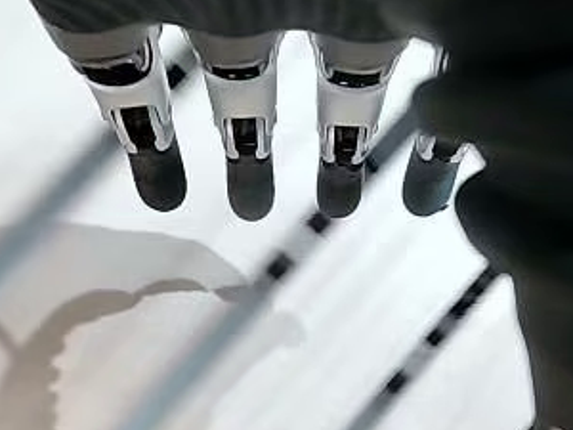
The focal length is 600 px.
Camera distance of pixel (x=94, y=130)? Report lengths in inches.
approximately 9.0 inches
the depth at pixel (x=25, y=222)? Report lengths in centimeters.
approximately 21.7 centimeters
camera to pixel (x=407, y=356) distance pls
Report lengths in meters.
approximately 0.257 meters
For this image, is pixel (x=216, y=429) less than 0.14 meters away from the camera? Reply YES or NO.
NO
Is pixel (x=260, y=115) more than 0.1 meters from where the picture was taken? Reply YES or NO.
YES
